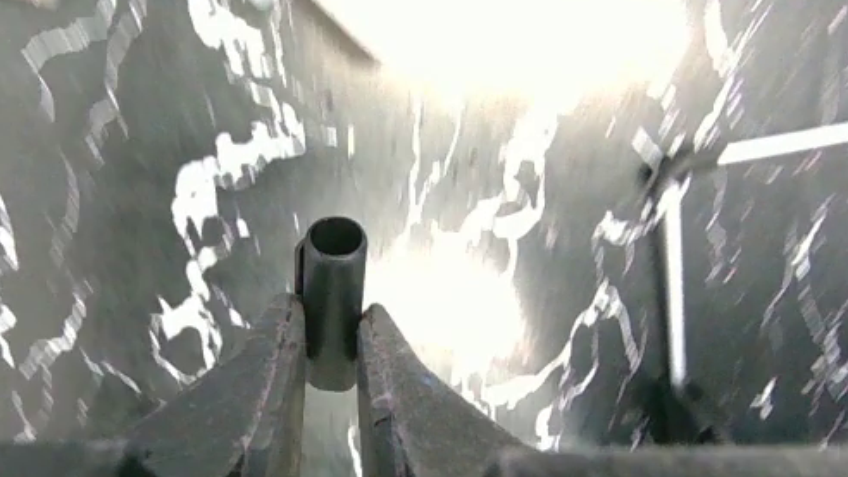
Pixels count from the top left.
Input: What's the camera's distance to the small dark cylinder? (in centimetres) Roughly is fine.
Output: 14 centimeters
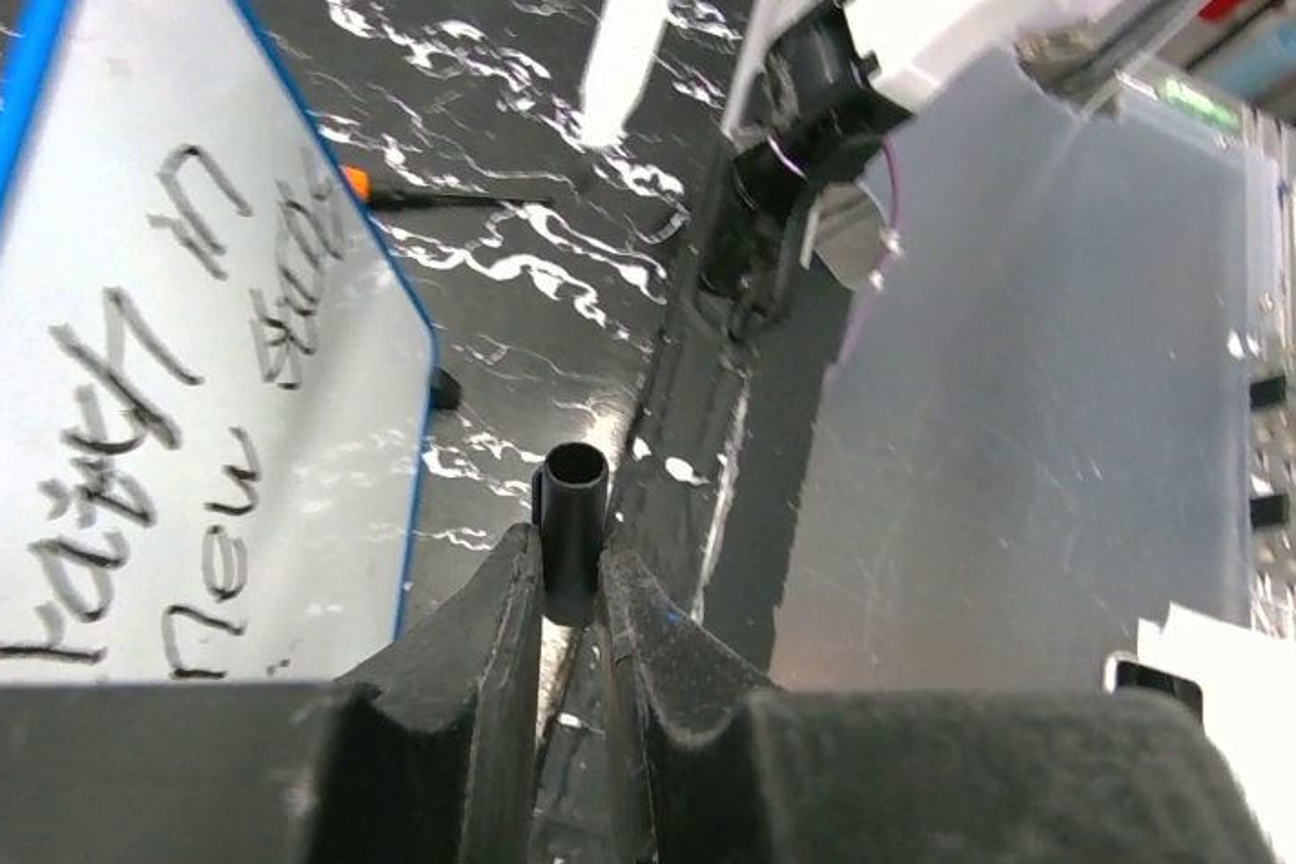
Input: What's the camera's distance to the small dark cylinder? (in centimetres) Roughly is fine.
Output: 13 centimeters
